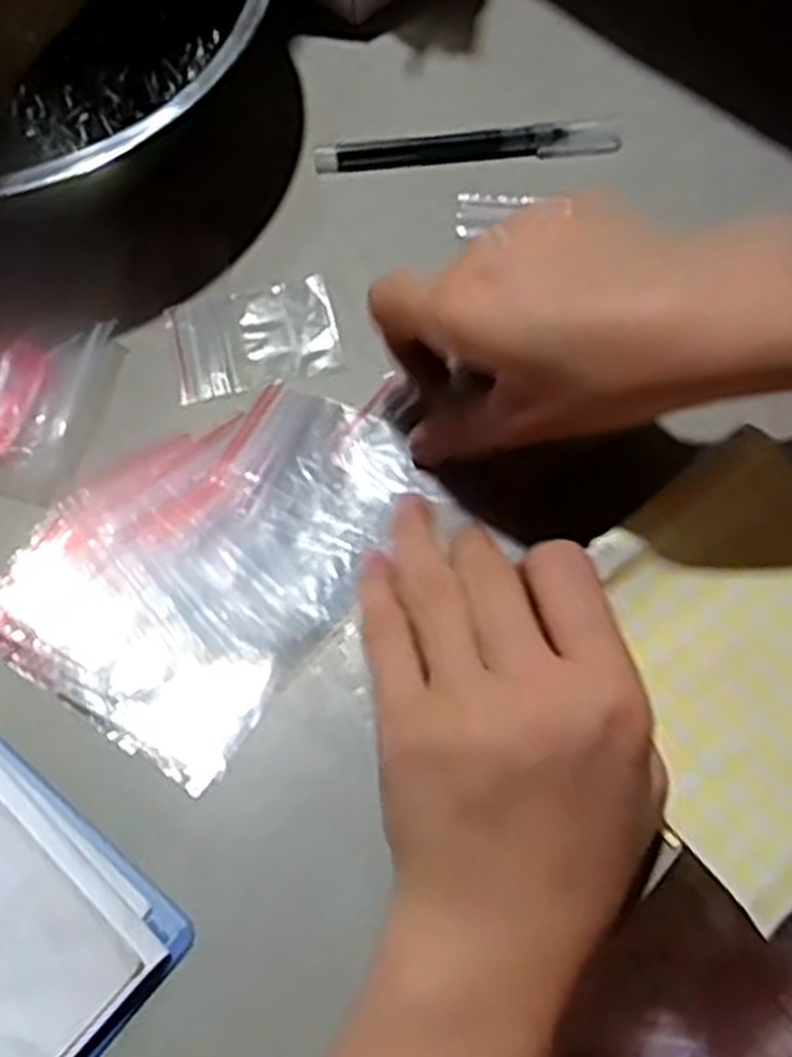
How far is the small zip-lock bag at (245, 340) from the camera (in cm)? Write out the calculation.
Edge pixels: (176, 358), (337, 323)
Actual span ≈ 7.0 cm
Apparent span = √((337 − 176)² + (358 − 323)²) = 165 px
Focal length ≈ 970 px
Distance from the camera = focal length × actual span ÷ apparent span = 970 × 7.0 ÷ 165 = 41.2 cm
